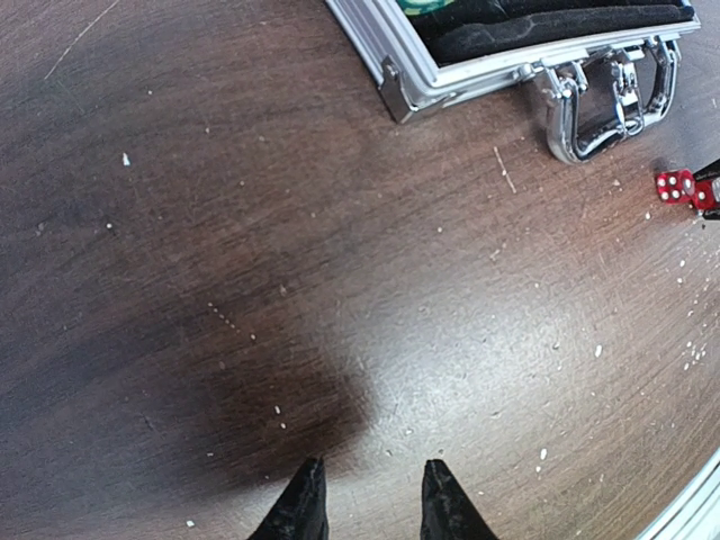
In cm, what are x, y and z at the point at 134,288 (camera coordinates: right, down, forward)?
(-7.3, 0.2, 10.2)

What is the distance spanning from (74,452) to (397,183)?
0.485 ft

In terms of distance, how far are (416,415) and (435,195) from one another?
2.96 inches

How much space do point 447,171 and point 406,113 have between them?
0.03 metres

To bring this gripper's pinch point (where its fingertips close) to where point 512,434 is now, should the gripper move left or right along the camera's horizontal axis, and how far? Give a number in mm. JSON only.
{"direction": "right", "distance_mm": 55}

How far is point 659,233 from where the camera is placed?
0.500 ft

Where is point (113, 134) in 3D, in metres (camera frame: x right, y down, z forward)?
(-0.084, -0.048, 0.098)

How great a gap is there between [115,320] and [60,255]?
0.03m

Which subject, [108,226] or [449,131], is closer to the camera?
[108,226]

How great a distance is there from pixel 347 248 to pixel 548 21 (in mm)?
98

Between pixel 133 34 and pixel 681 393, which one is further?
pixel 681 393

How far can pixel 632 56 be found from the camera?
109 millimetres

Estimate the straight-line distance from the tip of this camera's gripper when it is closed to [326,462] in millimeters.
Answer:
30

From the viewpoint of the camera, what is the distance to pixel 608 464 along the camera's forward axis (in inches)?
5.89

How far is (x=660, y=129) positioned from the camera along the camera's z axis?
153 millimetres

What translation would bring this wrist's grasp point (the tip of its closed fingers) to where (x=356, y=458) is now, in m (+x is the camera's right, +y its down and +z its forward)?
(-0.006, 0.007, 0.027)

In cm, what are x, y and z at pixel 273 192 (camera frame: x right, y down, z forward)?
(-2.9, -2.7, 11.1)

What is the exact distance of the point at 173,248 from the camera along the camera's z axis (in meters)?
0.10

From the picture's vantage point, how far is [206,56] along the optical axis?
0.341 feet

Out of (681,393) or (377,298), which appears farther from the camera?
(681,393)

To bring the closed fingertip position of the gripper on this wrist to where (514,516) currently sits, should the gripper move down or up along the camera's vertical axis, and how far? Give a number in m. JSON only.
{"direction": "down", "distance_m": 0.051}

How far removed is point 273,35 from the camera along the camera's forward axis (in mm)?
109

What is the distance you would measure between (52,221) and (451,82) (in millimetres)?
131

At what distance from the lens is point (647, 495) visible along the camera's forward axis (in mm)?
162

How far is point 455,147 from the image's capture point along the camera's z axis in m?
0.12
